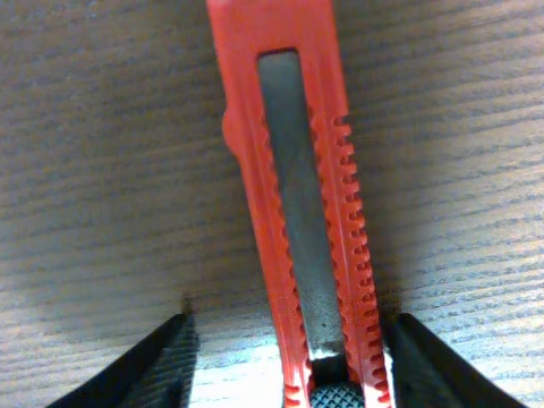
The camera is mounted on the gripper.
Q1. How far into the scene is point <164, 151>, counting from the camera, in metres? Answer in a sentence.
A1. The estimated depth of point <164, 151> from the camera is 0.086 meters.

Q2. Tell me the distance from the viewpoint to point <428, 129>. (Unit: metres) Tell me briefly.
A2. The image puts point <428, 129> at a depth of 0.083 meters.

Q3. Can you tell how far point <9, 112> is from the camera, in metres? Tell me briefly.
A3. Point <9, 112> sits 0.085 meters from the camera.

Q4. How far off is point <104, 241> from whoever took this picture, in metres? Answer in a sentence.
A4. The distance between the camera and point <104, 241> comes out to 0.092 meters.

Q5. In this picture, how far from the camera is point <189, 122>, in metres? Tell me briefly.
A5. Point <189, 122> sits 0.084 meters from the camera.

